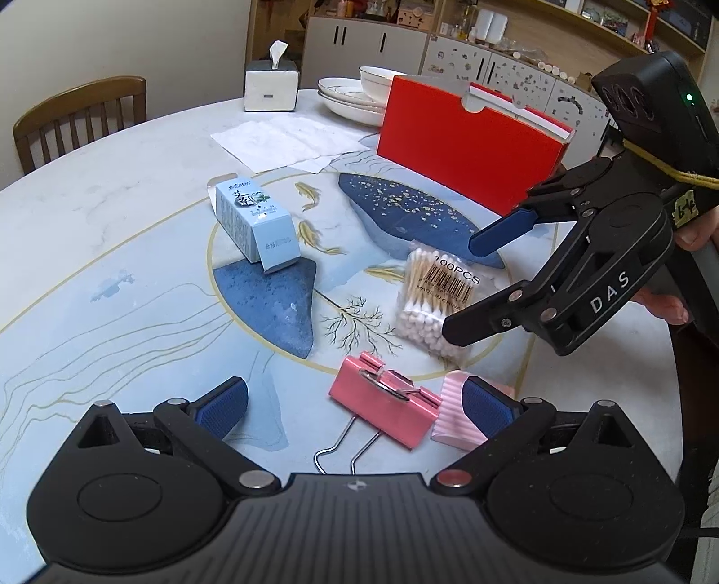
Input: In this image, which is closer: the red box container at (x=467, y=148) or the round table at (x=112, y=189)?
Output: the round table
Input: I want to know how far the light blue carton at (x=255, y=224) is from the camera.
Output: approx. 202 millimetres
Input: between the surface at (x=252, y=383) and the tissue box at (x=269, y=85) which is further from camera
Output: the tissue box at (x=269, y=85)
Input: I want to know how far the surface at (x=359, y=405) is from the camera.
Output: approx. 153 millimetres
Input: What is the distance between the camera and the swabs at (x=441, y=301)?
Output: approx. 193 millimetres
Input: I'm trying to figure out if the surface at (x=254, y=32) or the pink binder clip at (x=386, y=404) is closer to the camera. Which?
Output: the pink binder clip at (x=386, y=404)
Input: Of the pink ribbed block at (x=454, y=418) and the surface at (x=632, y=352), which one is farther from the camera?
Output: the surface at (x=632, y=352)
